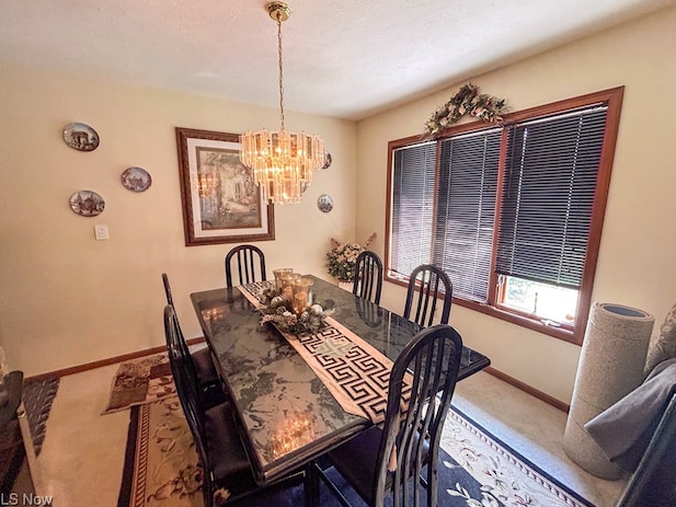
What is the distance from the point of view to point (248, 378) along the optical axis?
1.19 metres

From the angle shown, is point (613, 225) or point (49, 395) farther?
point (49, 395)

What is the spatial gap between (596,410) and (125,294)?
3.53 m

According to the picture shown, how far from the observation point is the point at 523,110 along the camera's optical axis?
6.87 ft

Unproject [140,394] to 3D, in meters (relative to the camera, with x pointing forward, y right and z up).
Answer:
(2.21, -1.52, -1.09)

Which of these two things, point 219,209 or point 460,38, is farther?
point 219,209

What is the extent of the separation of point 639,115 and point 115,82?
145 inches

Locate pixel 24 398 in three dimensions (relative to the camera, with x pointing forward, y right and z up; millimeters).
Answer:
(2137, -2349, -1082)

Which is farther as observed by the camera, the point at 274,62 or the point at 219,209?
the point at 219,209

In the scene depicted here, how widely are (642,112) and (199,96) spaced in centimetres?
328

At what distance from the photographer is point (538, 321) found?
2.15 m

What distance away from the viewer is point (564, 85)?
1.89 meters

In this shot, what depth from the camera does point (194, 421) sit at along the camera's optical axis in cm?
110

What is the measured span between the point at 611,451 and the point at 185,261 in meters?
3.21

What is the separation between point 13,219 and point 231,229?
1.60m

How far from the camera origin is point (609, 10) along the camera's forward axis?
1527 millimetres

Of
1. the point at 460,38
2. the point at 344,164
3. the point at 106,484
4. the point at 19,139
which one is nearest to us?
the point at 106,484

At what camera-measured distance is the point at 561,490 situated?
1.49 m

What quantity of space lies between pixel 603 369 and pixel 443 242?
4.99 ft

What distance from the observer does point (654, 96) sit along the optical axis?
157cm

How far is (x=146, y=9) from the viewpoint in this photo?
58.4 inches

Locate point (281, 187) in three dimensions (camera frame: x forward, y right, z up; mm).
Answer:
(1750, -350, 401)

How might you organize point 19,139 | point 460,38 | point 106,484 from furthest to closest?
point 19,139, point 460,38, point 106,484
